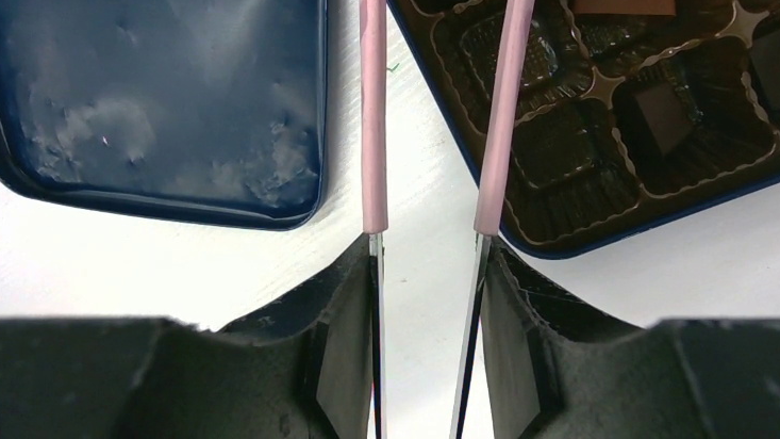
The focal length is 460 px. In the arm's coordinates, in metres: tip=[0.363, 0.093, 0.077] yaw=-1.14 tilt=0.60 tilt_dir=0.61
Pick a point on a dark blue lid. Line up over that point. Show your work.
Dark blue lid: pixel (155, 26)
Spot straight below the gripper: (448, 176)
Gap right in the picture ≈ -0.136 m
Gap up in the picture ≈ 0.069 m
Picture right, in the arm's axes = (cos(yaw), sin(yaw)) = (cos(-1.14), sin(-1.14)) = (0.418, -0.909)
Picture up, in the arm's axes = (-sin(yaw), cos(yaw)) = (0.909, 0.418)
Move = gap right × picture right + gap up × picture up = -0.136 × (0.418, -0.909) + 0.069 × (0.909, 0.418) = (0.006, 0.152) m
New position = tip + move = (0.363, 0.093) + (0.006, 0.152) = (0.369, 0.245) m
Distance to move = √(0.006² + 0.152²) = 0.152 m
Already lined up (within 0.02 m)? 0.152 ≥ 0.02, so no
